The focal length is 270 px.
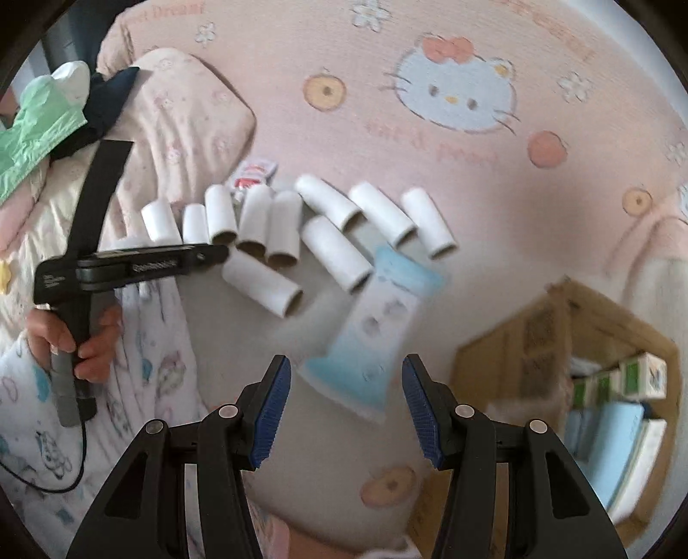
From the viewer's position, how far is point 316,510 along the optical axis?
9.31 inches

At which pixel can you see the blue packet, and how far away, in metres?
(379,327), 0.280 metres

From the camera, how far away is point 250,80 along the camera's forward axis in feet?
1.008

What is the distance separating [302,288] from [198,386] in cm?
16.8

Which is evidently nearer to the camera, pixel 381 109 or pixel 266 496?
pixel 266 496

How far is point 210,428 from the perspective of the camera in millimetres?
66

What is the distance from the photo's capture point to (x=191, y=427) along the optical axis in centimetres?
6.9

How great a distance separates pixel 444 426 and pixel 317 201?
288 millimetres

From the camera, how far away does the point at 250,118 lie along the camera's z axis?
0.334 meters

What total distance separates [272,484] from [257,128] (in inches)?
19.32

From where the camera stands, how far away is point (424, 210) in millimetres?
341

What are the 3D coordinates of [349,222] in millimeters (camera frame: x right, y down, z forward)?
(13, -83, 319)

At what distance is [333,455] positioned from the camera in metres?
0.259

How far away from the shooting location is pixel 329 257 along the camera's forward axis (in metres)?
0.307

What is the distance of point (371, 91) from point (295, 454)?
1.635ft

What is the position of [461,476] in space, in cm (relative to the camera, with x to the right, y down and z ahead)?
(3.1, 4.8, 5.1)

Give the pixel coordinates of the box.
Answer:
(538, 344)
